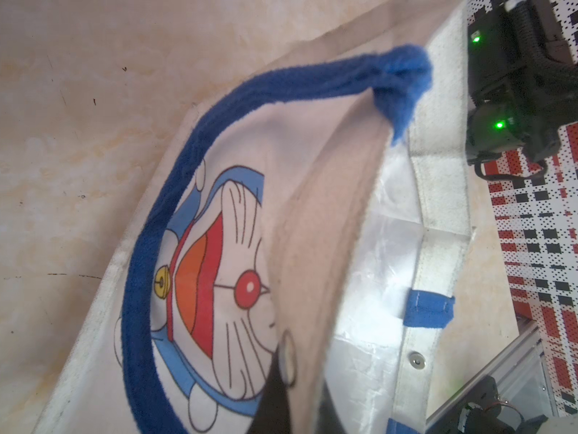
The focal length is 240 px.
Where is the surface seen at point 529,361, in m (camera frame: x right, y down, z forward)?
(0.558, 0.314, 0.557)

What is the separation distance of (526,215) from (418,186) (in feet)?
1.79

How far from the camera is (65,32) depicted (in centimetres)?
25.9

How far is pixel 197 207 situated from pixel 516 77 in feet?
1.00

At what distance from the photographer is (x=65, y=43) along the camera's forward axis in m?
0.26

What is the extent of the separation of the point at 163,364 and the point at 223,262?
0.260 feet

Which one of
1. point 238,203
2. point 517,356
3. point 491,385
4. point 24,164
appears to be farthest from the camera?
point 517,356

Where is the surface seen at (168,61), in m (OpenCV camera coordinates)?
(-0.146, -0.178, 0.296)

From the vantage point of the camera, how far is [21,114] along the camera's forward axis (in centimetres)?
24.0

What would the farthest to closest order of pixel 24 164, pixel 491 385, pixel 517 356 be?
pixel 517 356 > pixel 491 385 > pixel 24 164

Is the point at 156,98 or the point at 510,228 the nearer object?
the point at 156,98

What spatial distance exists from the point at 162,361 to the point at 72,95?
10.69 inches

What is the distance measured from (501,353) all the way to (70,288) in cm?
76.1

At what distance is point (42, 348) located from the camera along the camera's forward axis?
0.24m

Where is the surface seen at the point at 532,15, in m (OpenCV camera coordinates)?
(0.216, -0.167, 0.209)

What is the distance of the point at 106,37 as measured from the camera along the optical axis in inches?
10.72

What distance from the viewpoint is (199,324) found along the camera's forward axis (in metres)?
0.14

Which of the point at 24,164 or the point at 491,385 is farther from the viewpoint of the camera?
the point at 491,385

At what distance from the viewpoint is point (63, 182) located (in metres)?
0.25

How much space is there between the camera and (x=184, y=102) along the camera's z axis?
11.80 inches

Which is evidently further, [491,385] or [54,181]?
[491,385]

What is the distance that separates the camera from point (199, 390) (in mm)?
136

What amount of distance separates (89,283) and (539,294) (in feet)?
2.82
